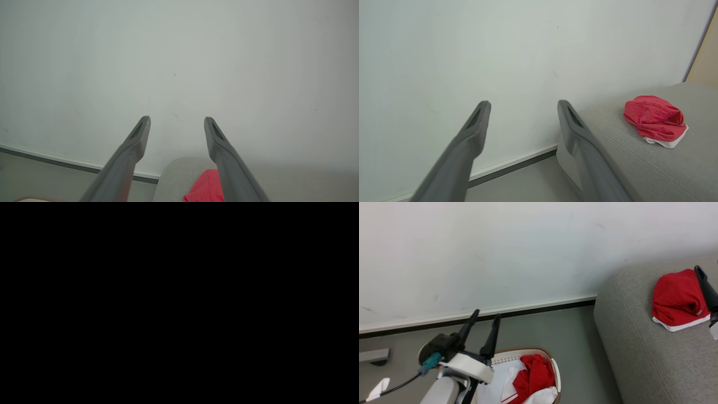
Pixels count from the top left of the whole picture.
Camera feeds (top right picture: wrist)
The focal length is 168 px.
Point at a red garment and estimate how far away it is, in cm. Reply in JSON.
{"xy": [654, 121], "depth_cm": 43.2}
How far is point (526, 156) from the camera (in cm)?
73.1
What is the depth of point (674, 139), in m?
0.402
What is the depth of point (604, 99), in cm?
86.6
